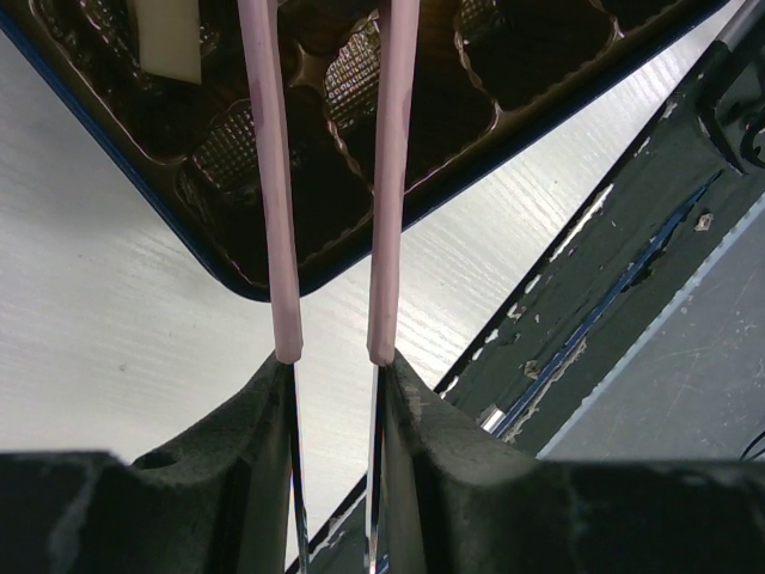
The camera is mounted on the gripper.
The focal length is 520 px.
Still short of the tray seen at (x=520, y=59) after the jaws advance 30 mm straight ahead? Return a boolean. true
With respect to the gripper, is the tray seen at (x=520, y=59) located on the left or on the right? right
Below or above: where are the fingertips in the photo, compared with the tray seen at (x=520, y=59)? below
